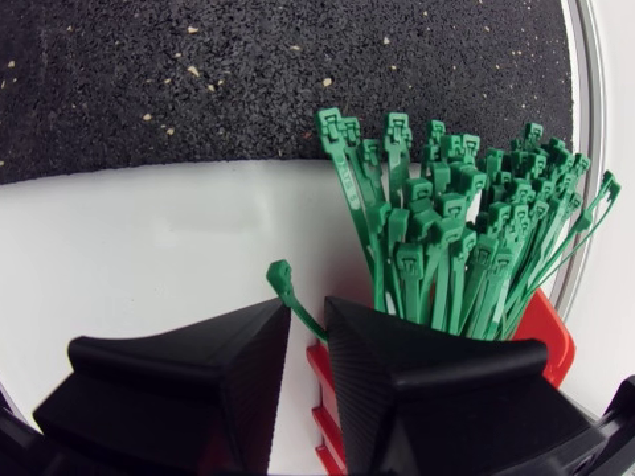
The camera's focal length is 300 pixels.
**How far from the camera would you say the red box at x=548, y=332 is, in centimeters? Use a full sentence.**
The camera sees the red box at x=548, y=332 at a depth of 14.7 centimeters.

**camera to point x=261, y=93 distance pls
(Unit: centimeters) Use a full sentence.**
The distance from the camera to point x=261, y=93 is 12.4 centimeters.

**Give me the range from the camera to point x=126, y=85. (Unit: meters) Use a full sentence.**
Point x=126, y=85 sits 0.099 meters from the camera.

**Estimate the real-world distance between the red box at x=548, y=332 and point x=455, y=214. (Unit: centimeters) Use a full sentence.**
Between the red box at x=548, y=332 and point x=455, y=214, the distance is 14.3 centimeters.

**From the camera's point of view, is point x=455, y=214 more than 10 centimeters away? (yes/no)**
no

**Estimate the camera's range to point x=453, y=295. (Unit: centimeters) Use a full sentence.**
The distance from the camera to point x=453, y=295 is 10.3 centimeters.

